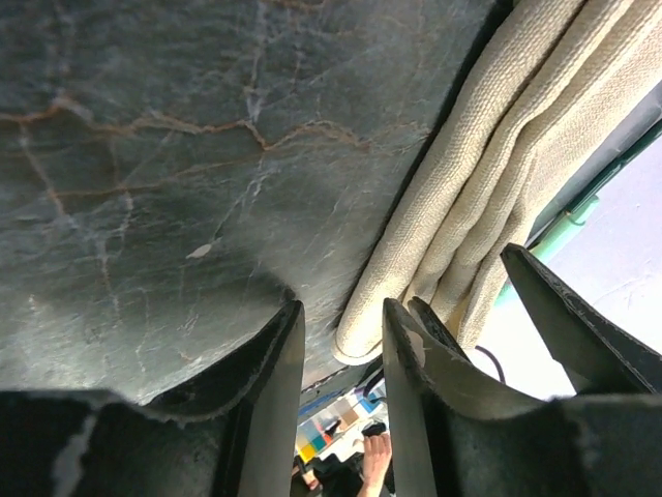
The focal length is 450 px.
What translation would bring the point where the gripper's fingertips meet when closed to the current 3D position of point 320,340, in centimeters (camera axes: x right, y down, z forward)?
(-0.9, 2.6, 7.2)

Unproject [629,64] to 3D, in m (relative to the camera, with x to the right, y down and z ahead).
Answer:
(0.081, -0.050, 0.117)

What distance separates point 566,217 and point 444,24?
521 millimetres

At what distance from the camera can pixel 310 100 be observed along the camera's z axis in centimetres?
7.3

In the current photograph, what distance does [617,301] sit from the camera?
0.692 m

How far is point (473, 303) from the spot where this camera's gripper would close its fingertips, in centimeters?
6.2

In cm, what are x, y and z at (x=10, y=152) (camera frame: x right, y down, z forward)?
(-3.4, -1.0, 4.8)

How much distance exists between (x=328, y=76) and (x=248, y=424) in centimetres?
5.4

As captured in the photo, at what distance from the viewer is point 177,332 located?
0.110 m

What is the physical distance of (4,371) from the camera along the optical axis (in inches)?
3.05

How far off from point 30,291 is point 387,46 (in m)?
0.067

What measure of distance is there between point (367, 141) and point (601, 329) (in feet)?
0.328

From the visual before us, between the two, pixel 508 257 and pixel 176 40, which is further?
pixel 508 257

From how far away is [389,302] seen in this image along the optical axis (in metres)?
0.136

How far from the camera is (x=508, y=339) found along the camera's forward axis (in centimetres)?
79.3

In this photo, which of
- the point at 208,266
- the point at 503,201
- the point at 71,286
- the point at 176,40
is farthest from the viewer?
the point at 503,201

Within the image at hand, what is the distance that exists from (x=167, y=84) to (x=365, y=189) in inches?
2.65

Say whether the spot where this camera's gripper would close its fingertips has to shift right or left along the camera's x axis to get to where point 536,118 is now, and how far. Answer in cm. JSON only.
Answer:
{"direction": "right", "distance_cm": 4.5}

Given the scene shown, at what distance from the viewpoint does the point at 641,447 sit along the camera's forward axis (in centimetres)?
3.0

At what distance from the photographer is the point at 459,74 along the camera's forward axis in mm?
97

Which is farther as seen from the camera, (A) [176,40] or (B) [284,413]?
(B) [284,413]

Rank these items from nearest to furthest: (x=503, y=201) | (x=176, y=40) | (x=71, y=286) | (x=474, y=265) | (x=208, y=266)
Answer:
(x=176, y=40), (x=71, y=286), (x=208, y=266), (x=503, y=201), (x=474, y=265)

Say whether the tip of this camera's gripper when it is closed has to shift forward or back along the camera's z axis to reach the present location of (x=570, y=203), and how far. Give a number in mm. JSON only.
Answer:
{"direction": "forward", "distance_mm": 365}

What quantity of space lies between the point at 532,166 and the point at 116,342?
0.113 m

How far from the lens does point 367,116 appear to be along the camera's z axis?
87 millimetres

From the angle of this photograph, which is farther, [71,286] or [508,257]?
[508,257]

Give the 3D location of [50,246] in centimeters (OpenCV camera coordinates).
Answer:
(-3.8, 0.0, 6.2)
